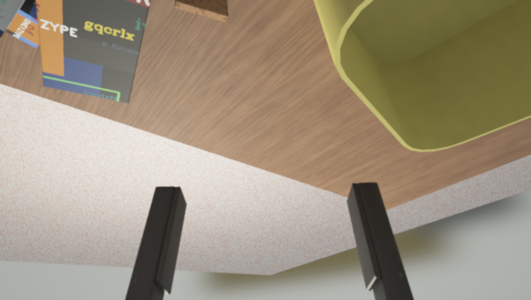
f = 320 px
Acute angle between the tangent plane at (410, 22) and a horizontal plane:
0 deg
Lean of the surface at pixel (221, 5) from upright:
0 deg
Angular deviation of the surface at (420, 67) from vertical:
0 deg
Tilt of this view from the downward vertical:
58 deg
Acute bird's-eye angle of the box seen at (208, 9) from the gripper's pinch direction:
23 deg
